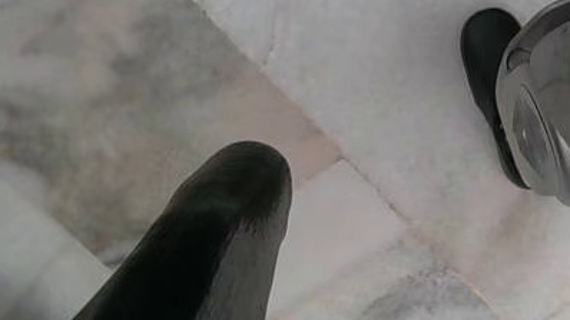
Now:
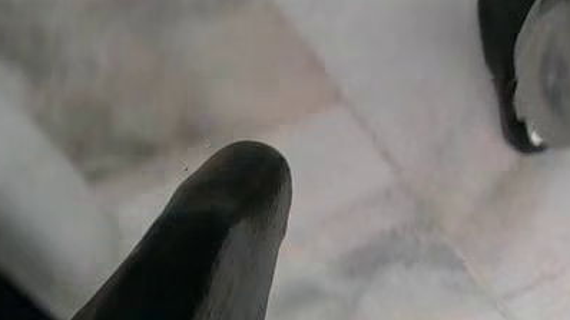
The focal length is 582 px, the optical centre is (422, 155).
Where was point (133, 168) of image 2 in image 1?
hidden
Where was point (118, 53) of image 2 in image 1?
[123, 143]
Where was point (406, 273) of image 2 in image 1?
[428, 317]
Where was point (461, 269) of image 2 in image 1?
[482, 306]
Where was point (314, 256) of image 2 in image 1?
[336, 311]
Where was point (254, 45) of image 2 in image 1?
[251, 117]
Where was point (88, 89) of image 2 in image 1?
[99, 180]
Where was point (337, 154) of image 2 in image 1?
[345, 211]
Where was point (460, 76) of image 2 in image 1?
[454, 121]
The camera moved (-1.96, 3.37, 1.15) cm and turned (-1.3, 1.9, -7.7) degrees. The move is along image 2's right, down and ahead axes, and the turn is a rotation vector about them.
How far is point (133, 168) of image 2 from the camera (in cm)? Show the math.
Same point in image 1: hidden, so can't triangulate
Depth by eye: about 61.9 cm
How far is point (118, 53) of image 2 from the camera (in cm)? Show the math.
Same point in image 1: (123, 143)
Lens distortion: too large to triangulate
Depth by eye: about 58.5 cm
